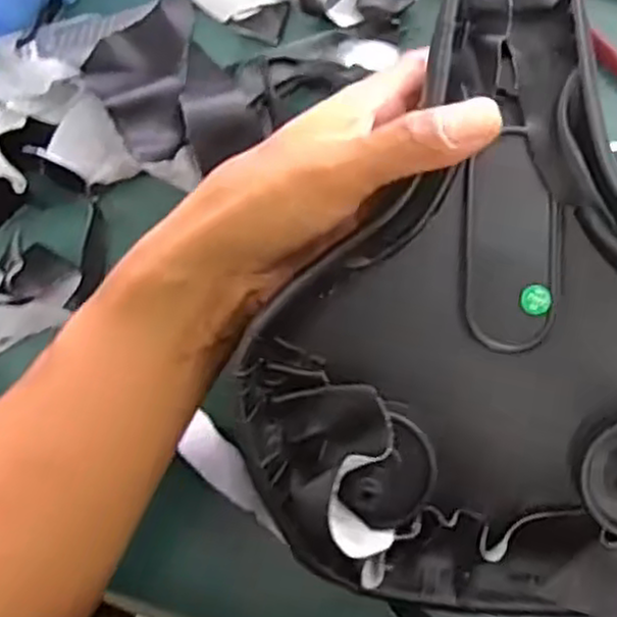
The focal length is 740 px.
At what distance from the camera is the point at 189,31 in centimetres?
36.4

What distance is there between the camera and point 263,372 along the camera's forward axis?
264 millimetres

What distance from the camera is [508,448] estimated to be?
10.75 inches

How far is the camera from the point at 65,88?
13.78 inches

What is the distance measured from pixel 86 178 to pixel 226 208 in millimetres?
126

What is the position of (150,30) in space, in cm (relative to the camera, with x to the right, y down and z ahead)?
(-7.6, -13.7, 36.4)

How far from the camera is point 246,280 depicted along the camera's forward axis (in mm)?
273

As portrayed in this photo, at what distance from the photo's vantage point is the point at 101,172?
354 mm

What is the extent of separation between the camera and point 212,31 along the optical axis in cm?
36.1

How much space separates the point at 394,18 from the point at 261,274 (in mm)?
151

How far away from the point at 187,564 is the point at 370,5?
0.27m

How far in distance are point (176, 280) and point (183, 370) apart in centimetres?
3.5

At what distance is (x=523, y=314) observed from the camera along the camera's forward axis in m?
0.25

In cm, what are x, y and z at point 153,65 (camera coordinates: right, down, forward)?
(-7.3, -11.8, 36.1)

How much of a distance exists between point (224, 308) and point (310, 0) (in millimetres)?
163

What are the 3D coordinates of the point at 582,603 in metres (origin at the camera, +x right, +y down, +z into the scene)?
(0.100, 0.104, 0.273)

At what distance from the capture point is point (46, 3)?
1.224 ft
